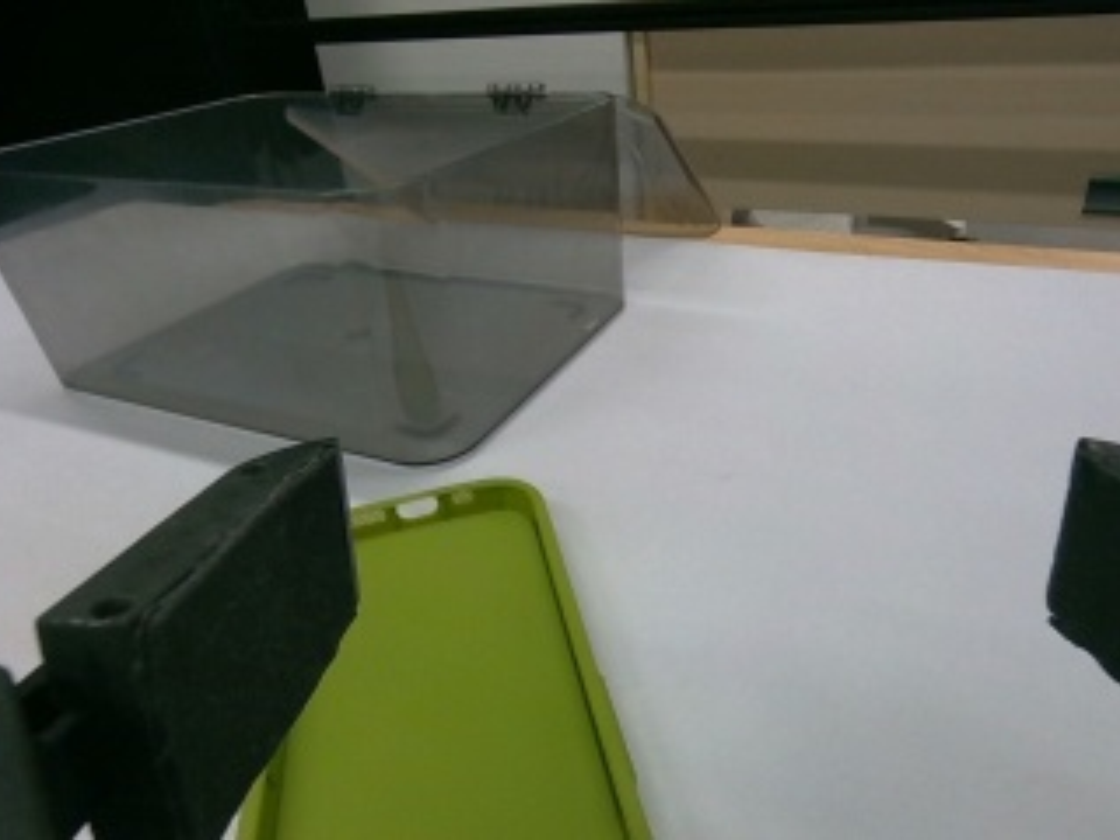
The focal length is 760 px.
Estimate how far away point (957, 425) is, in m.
0.269
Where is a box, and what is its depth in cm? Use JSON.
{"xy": [306, 267], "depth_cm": 23.7}
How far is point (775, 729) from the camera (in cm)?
16.9
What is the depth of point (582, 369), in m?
0.325
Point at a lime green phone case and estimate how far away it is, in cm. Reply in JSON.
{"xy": [456, 740], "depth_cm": 17.1}
